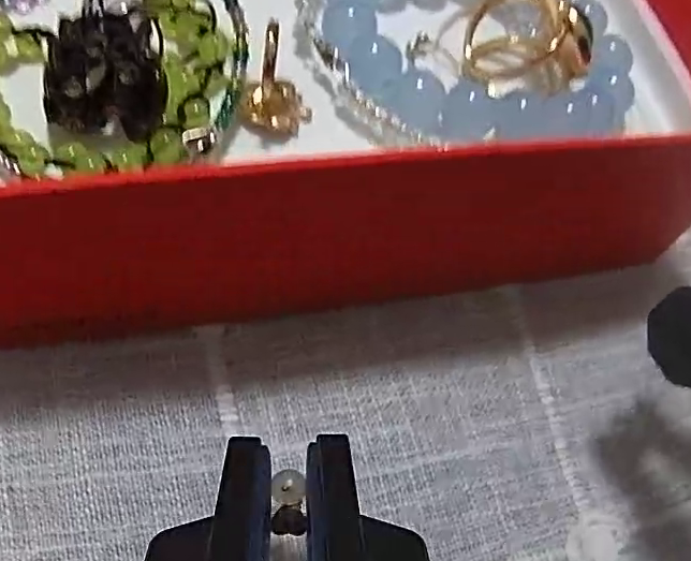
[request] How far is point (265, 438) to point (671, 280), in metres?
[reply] approx. 0.115 m
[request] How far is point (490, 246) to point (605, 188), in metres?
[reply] approx. 0.027 m
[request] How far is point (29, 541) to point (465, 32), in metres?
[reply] approx. 0.141 m
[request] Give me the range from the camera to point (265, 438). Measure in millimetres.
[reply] approx. 157 mm
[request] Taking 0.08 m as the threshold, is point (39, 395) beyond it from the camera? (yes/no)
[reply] yes
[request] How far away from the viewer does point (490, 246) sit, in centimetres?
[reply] approx. 16.5 cm
